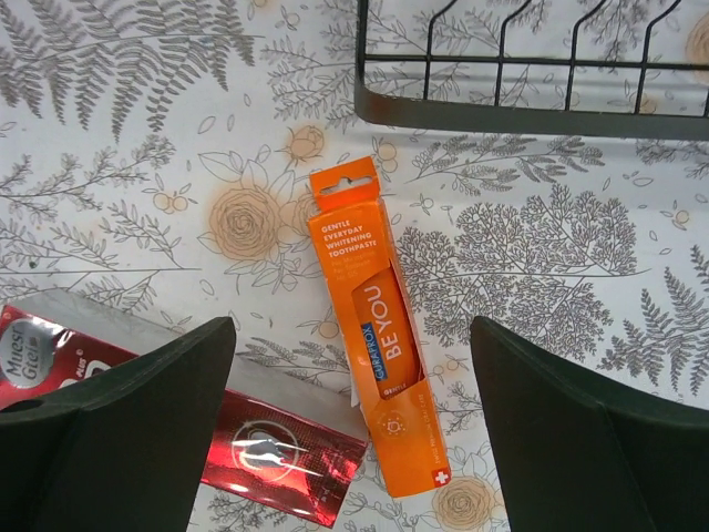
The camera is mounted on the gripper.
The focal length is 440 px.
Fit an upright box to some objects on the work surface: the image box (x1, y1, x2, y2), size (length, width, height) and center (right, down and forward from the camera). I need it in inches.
orange toothpaste box: [309, 157, 451, 497]; [7.0, 1.5, 1.4]; [0.5, 1.3, 9.4] in

